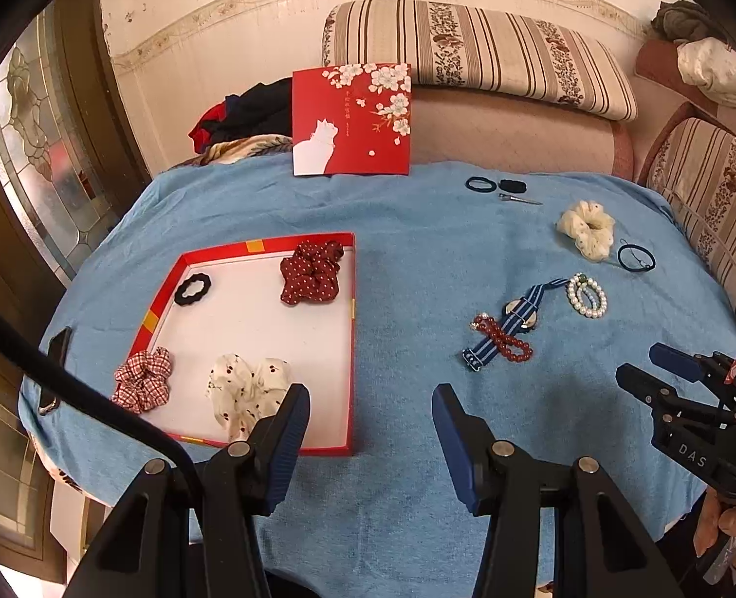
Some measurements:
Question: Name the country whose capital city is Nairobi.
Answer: Kenya

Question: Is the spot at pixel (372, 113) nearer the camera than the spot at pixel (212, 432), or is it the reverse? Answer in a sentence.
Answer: Of the spot at pixel (372, 113) and the spot at pixel (212, 432), nearest the camera position is the spot at pixel (212, 432).

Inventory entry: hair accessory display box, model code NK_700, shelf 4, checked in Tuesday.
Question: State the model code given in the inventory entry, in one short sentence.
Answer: The model code is NK_700.

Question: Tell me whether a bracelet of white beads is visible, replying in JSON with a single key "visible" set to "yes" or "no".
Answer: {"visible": "yes"}

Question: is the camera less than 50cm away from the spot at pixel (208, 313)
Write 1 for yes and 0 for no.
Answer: 1

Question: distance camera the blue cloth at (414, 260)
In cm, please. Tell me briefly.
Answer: The blue cloth at (414, 260) sits 37.1cm from the camera.

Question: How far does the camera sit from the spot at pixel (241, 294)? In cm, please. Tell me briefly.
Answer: The camera depth at the spot at pixel (241, 294) is 34.3cm.

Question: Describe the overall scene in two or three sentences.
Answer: Black gripper jaws reach over a surface covered with a blue cloth, where hair scrunchies, beaded bracelets and other small accessories are laid out. Some of the scrunchies sit in a shallow box with a red rim, and a red panel with white blossoms stands at the back. Behind it are striped, patterned cushions and a pile of dark fabric.

